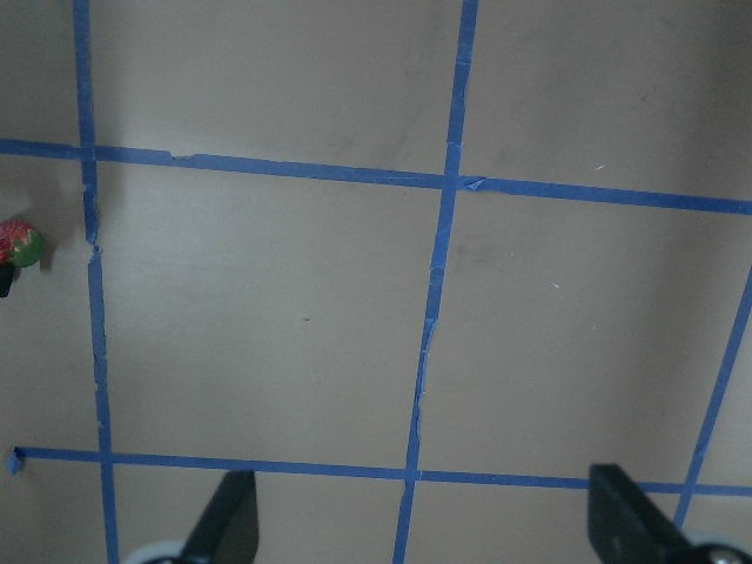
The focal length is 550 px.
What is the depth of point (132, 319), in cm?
39.6
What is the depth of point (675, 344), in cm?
41.7
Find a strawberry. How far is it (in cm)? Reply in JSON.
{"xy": [21, 243], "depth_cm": 35.2}
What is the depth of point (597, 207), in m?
0.384
